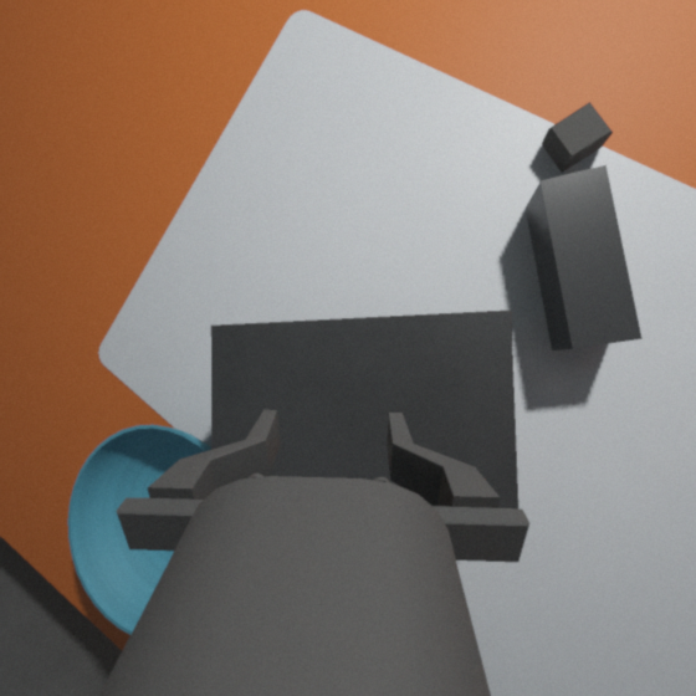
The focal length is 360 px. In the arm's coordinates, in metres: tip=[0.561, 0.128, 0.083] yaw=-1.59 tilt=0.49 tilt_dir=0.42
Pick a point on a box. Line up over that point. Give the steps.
Box: at (366, 382)
Spot straight below the gripper: (360, 410)
Gap right in the image ≈ 0.004 m
Gap up in the image ≈ 0.017 m
Image right, in the arm's axes = (cos(yaw), sin(yaw)) = (cos(-1.59), sin(-1.59)) = (-0.019, -1.000)
Image up, in the arm's axes = (-sin(yaw), cos(yaw)) = (1.000, -0.019)
Move = gap right × image right + gap up × image up = 0.004 × (-0.019, -1.000) + 0.017 × (1.000, -0.019) = (0.017, -0.004) m
Target = tip + move = (0.561, 0.128) + (0.017, -0.004) = (0.578, 0.124) m
Length of the move = √(0.017² + (-0.004)²) = 0.017 m
Lined up before moving (within 0.02 m)? 0.017 < 0.02, so yes
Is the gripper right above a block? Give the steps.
Block: at (581, 261)
Spot straight below the gripper: (360, 410)
Gap right in the image ≈ 0.133 m
Gap up in the image ≈ 0.097 m
Image right, in the arm's axes = (cos(yaw), sin(yaw)) = (cos(-1.59), sin(-1.59)) = (-0.019, -1.000)
Image up, in the arm's axes = (-sin(yaw), cos(yaw)) = (1.000, -0.019)
Move = gap right × image right + gap up × image up = 0.133 × (-0.019, -1.000) + 0.097 × (1.000, -0.019) = (0.094, -0.135) m
Target = tip + move = (0.561, 0.128) + (0.094, -0.135) = (0.655, -0.007) m
Length of the move = √(0.094² + (-0.135)²) = 0.165 m
Lined up (within 0.02 m)? 0.165 ≥ 0.02, so no
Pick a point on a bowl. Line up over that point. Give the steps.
Bowl: at (100, 527)
Spot straight below the gripper: (360, 410)
Gap right in the image ≈ -0.263 m
Gap up in the image ≈ -0.134 m
Image right, in the arm's axes = (cos(yaw), sin(yaw)) = (cos(-1.59), sin(-1.59)) = (-0.019, -1.000)
Image up, in the arm's axes = (-sin(yaw), cos(yaw)) = (1.000, -0.019)
Move = gap right × image right + gap up × image up = -0.263 × (-0.019, -1.000) + (-0.134) × (1.000, -0.019) = (-0.129, 0.266) m
Target = tip + move = (0.561, 0.128) + (-0.129, 0.266) = (0.432, 0.394) m
Length of the move = √((-0.129)² + 0.266²) = 0.296 m
Lined up before moving (within 0.02 m)? 0.296 ≥ 0.02, so no
